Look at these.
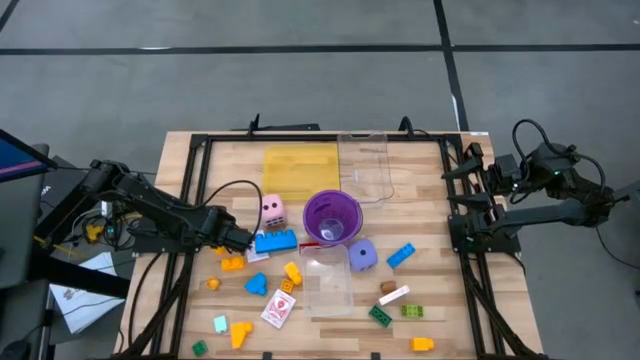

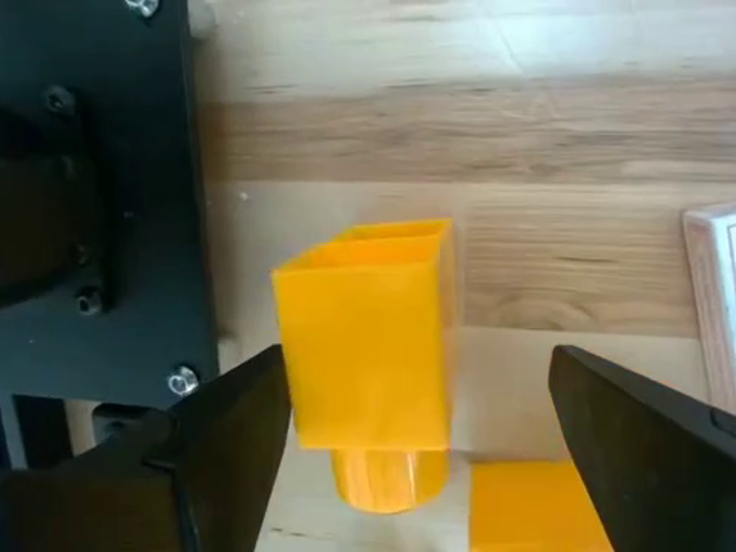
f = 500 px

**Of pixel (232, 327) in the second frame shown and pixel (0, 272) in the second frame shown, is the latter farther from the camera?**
No

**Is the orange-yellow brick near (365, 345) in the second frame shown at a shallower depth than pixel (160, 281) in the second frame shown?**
Yes

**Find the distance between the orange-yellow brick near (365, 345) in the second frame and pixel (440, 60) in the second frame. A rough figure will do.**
About 9 cm

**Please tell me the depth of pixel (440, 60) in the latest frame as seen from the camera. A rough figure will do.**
About 14 cm

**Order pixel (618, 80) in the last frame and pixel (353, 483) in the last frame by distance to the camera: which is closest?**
Pixel (353, 483) in the last frame

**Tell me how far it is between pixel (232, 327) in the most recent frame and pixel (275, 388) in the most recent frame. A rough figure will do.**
About 9 cm

